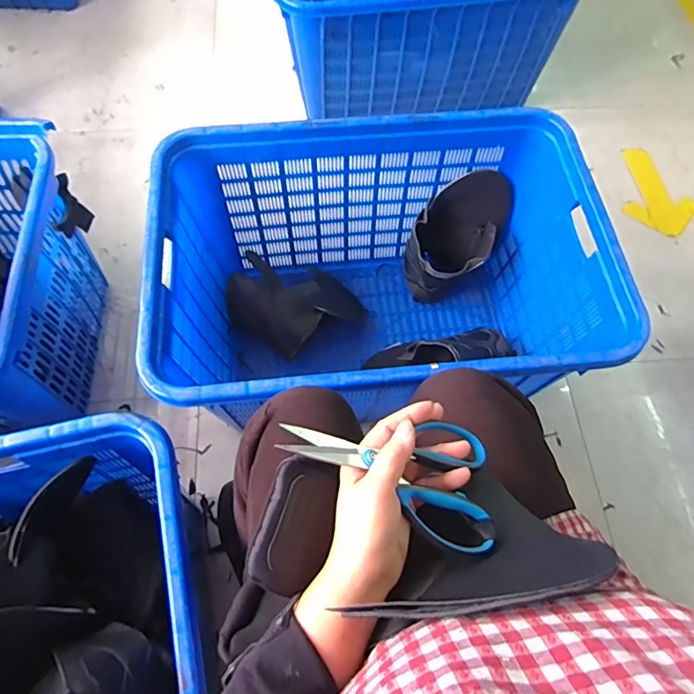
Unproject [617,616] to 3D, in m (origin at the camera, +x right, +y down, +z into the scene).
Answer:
(0.155, 0.154, 0.286)

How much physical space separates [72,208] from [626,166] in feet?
4.515

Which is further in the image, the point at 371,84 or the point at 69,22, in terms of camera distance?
the point at 69,22

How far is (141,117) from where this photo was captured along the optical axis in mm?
1426

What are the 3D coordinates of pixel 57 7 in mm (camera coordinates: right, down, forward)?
(-954, -1120, 1648)

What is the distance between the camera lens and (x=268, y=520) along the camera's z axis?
0.377m

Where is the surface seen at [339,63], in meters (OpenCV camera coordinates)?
(-0.018, -0.668, 1.179)

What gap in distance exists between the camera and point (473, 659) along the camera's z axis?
0.261 metres

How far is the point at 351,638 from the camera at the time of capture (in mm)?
354

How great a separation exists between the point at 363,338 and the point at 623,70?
1277 millimetres

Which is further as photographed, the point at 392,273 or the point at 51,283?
the point at 392,273

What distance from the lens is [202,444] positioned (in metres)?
1.031

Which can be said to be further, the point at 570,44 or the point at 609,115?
the point at 570,44

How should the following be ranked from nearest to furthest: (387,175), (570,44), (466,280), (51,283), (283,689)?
(283,689)
(51,283)
(387,175)
(466,280)
(570,44)

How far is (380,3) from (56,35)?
115.8 cm

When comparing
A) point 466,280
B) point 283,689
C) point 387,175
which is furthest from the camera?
point 466,280

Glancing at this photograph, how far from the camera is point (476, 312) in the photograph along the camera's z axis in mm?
1165

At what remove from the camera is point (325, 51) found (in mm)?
1146

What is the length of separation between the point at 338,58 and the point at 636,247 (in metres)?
0.883

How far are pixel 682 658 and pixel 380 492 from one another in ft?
0.639

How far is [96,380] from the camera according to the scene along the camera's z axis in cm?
107.0

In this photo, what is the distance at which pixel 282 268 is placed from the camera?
1194mm

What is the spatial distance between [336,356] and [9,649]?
28.38 inches
